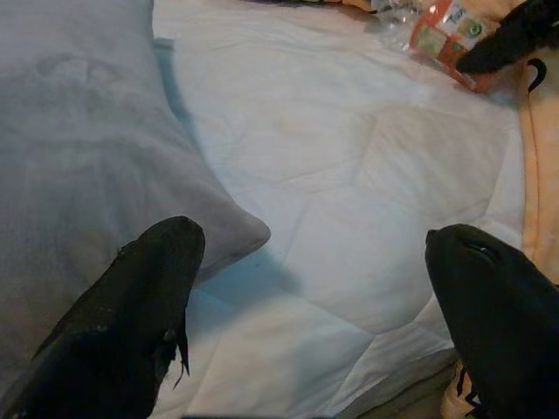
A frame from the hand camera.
camera to the point at x=539, y=137 distance pls
In centimetres, please. Just the number. -> 31.2
depth of the point at x=142, y=159
In centimetres, please. Just the number. -> 20.5
Which one is deeper in the image, the point at x=90, y=264 or the point at x=212, y=403? -> point at x=212, y=403
